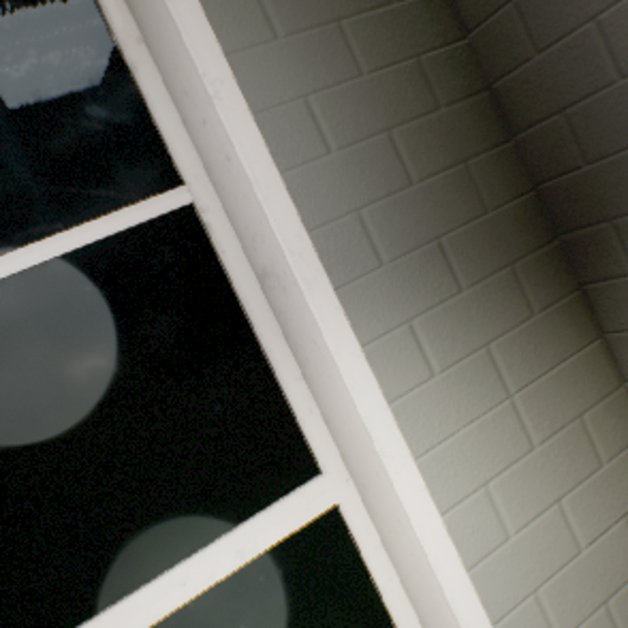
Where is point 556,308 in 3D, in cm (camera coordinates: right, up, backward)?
(73, 2, -209)

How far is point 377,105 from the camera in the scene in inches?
75.4

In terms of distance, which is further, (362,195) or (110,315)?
(362,195)

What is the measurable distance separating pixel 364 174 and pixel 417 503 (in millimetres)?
888

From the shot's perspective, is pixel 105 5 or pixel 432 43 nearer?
pixel 105 5

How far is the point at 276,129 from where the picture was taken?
70.0 inches

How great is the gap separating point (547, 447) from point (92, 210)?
4.72ft

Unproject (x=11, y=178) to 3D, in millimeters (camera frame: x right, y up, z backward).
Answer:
(-757, 339, -1672)

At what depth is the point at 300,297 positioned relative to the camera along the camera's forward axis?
1757 mm

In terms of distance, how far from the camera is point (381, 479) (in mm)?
1814

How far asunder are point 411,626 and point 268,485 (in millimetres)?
583

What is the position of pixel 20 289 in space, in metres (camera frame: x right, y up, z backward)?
(-0.72, 0.06, -1.65)

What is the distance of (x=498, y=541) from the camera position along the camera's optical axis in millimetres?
1911

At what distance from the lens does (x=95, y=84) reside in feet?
5.86

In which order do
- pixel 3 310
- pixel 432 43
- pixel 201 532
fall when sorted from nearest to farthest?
pixel 3 310 → pixel 201 532 → pixel 432 43

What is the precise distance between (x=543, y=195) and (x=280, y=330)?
91 centimetres

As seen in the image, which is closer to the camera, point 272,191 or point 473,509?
point 272,191

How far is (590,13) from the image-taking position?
5.66 ft

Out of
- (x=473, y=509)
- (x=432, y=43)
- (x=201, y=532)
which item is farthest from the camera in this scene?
(x=432, y=43)

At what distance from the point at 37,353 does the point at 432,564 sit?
1140 mm

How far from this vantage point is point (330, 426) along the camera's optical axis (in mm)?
1900

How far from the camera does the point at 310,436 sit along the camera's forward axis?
1.89 m

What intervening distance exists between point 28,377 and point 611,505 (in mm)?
1698
